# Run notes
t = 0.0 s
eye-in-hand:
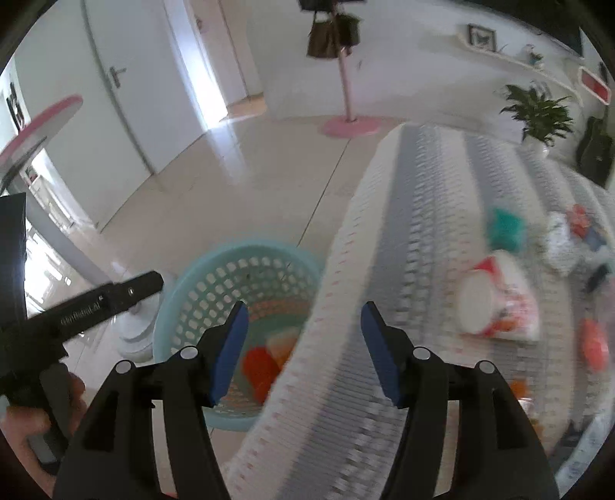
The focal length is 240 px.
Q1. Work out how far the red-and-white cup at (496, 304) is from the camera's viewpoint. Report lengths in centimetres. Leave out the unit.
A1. 11.8

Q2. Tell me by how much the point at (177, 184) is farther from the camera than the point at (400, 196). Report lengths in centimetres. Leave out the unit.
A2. 105.0

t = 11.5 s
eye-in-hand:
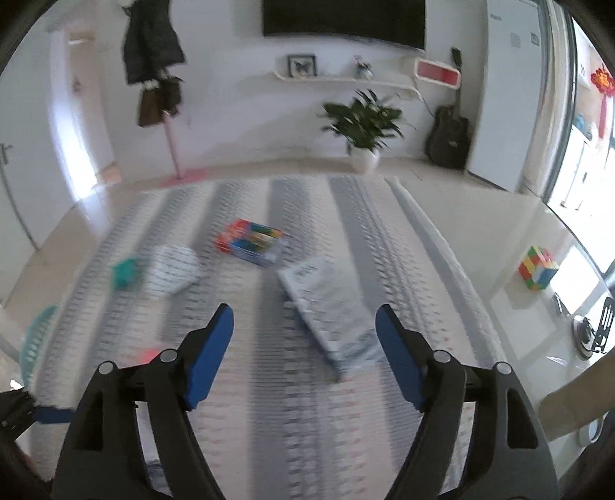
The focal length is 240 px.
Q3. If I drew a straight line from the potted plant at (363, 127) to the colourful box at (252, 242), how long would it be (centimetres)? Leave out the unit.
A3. 116.4

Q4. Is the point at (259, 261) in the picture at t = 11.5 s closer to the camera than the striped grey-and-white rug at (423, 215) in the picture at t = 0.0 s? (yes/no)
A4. No

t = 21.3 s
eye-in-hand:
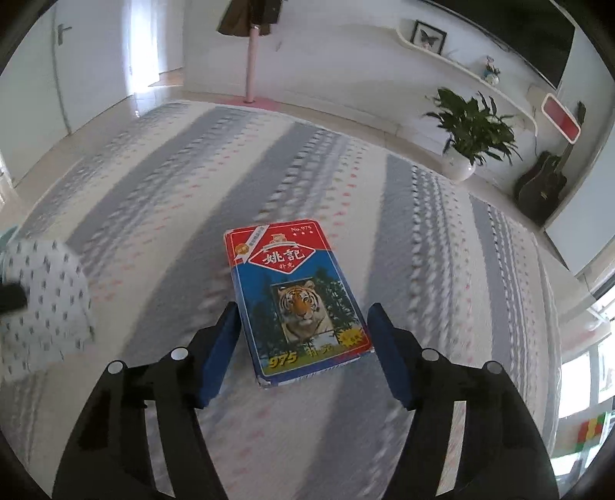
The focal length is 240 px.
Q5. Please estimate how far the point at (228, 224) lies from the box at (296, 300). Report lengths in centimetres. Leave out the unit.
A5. 8.0

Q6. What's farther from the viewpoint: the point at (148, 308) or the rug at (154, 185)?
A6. rug at (154, 185)

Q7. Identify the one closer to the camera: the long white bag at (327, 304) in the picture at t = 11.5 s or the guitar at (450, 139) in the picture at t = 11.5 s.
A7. long white bag

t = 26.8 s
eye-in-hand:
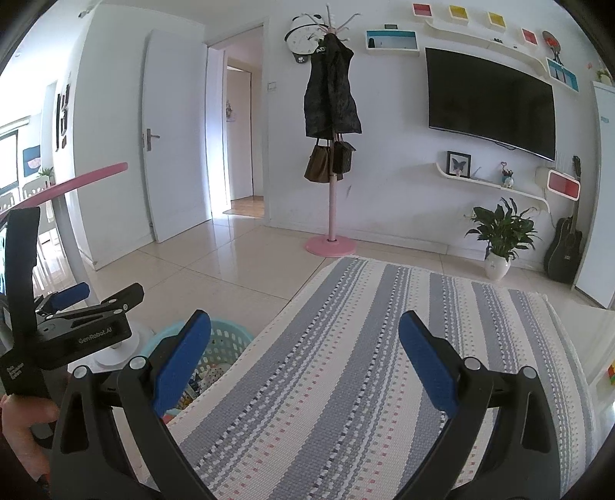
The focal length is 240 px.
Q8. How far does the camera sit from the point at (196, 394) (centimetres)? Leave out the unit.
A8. 40.8

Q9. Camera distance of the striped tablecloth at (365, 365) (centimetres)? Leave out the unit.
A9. 31.9

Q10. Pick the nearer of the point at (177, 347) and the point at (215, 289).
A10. point at (177, 347)

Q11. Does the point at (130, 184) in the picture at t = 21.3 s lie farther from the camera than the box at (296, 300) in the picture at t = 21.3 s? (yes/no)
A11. Yes

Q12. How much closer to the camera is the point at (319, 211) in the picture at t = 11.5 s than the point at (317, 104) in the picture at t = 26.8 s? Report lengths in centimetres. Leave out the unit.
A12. 75.3

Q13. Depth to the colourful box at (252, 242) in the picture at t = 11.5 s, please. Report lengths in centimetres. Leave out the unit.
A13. 32.2

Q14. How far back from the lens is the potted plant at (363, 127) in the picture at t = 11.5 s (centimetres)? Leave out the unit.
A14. 118.1

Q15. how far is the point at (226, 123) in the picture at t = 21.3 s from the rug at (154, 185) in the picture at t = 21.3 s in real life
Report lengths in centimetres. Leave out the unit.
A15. 12.7

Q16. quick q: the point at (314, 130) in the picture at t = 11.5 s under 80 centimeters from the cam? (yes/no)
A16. No

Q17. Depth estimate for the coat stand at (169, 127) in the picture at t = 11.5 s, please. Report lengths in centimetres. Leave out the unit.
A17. 113.3

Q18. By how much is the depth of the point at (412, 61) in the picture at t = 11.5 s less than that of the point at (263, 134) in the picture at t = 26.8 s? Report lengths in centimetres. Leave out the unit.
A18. 75.7

